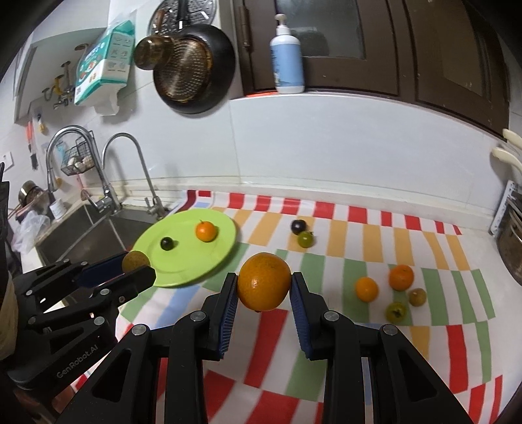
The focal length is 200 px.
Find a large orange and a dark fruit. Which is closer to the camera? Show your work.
Large orange: at (263, 285), depth ≈ 10.2 cm
Dark fruit: at (298, 226), depth ≈ 36.5 cm
Depths: 10.2 < 36.5
Closer to the camera: large orange
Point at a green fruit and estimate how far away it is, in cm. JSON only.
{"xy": [395, 311], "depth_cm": 19.7}
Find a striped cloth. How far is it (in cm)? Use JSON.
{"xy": [305, 375], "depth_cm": 17.3}
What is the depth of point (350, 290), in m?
0.262
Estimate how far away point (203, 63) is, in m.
0.288
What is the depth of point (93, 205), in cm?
51.2
